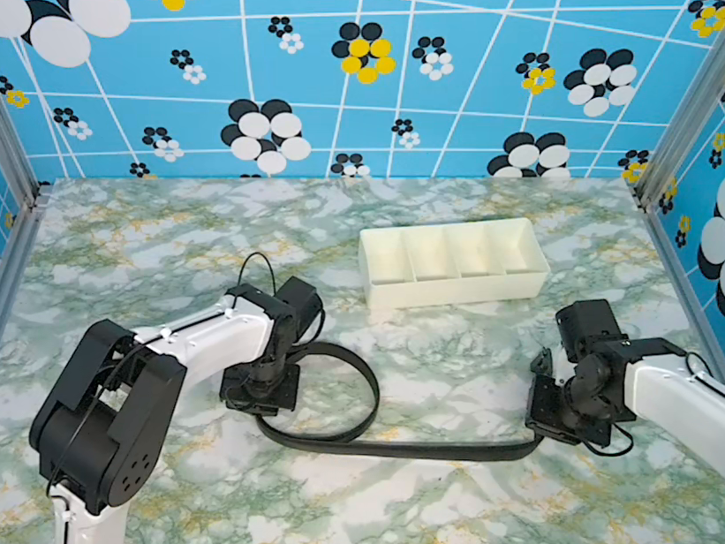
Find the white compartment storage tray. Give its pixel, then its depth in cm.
(464, 261), 111.9 cm
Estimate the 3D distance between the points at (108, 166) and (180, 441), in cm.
56.5
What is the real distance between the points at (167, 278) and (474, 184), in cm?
60.2
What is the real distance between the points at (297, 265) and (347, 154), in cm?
24.8
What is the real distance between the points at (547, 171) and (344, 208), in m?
0.396
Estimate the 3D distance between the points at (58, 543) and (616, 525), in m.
0.689
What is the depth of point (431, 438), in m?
0.925
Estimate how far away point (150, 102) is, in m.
1.127
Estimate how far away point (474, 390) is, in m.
0.970
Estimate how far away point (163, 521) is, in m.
0.852
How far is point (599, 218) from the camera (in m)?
1.188
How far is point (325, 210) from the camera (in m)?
1.203
